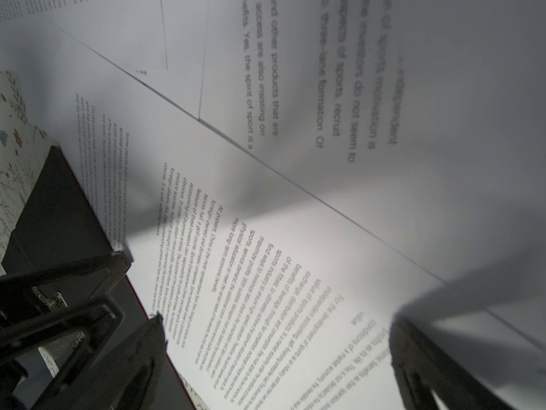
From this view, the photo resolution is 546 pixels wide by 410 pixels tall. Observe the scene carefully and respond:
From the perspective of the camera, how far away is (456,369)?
6.7 centimetres

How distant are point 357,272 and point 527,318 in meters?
0.052

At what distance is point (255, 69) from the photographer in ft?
0.302

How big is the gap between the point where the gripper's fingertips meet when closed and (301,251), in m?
0.033

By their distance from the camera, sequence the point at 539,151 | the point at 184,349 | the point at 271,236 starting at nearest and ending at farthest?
the point at 539,151, the point at 271,236, the point at 184,349

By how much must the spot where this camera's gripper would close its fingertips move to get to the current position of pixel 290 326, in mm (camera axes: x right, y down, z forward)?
(8, 13, 30)

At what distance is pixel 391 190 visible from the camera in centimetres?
8.0

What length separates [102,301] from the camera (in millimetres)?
113

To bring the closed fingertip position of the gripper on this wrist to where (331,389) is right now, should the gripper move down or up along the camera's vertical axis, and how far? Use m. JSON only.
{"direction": "down", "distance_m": 0.043}

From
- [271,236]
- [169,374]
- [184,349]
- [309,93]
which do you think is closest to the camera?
[309,93]

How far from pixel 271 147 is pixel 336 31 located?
45 millimetres

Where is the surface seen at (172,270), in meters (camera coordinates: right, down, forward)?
(-0.072, 0.044, 0.169)

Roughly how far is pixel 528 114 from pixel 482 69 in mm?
16

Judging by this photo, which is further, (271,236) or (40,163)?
(40,163)

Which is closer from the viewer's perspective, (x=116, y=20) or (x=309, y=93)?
(x=309, y=93)

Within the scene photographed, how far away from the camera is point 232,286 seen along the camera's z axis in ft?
0.459

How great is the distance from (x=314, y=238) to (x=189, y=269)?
0.097m

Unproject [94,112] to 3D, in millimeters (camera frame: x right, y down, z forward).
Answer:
(-122, -60, 160)

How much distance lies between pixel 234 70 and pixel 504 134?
0.095 meters

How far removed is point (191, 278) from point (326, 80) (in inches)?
5.50

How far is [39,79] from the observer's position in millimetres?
185

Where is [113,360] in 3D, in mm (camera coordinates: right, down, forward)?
(-47, 43, 70)

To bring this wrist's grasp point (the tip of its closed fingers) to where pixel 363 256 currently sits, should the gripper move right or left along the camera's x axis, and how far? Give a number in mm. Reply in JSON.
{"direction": "right", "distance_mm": 35}

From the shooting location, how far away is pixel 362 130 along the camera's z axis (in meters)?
0.079

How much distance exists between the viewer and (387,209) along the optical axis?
8.2 centimetres

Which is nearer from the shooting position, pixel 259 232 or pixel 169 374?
pixel 259 232

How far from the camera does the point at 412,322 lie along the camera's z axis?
90 mm
